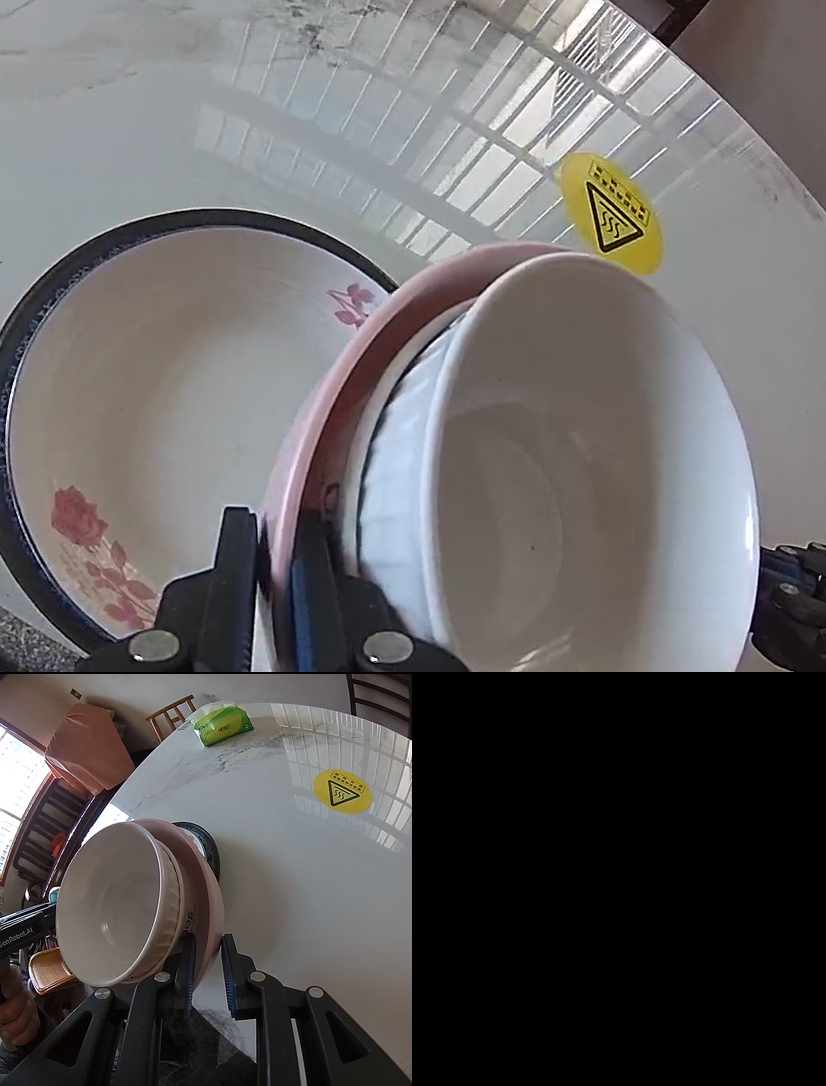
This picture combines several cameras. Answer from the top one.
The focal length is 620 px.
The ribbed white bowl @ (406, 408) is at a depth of 4 inches.
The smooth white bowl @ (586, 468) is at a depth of 7 inches.
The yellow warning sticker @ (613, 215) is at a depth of 16 inches.
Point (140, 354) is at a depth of 9 inches.
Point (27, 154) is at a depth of 10 inches.
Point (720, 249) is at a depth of 19 inches.
